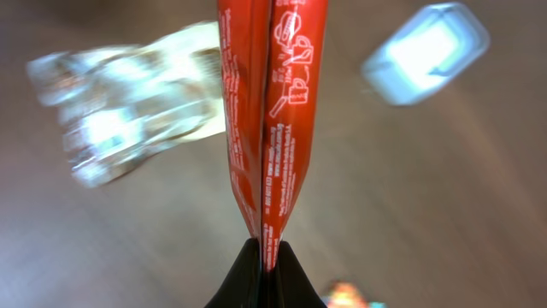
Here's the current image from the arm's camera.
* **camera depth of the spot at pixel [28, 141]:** 30.7 centimeters
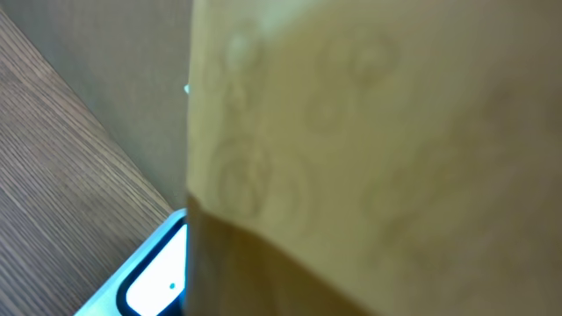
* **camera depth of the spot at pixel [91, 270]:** 24.0 centimeters
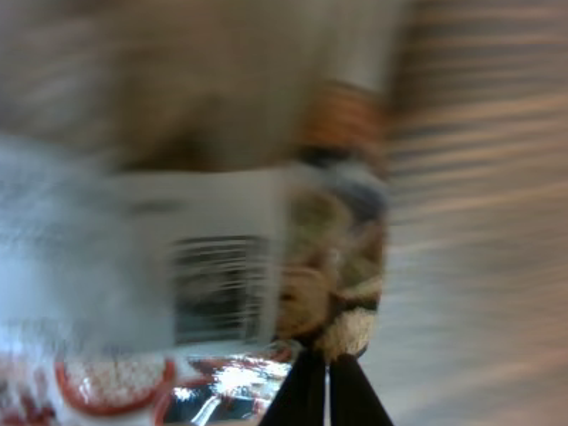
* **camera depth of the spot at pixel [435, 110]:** 8.9 centimeters
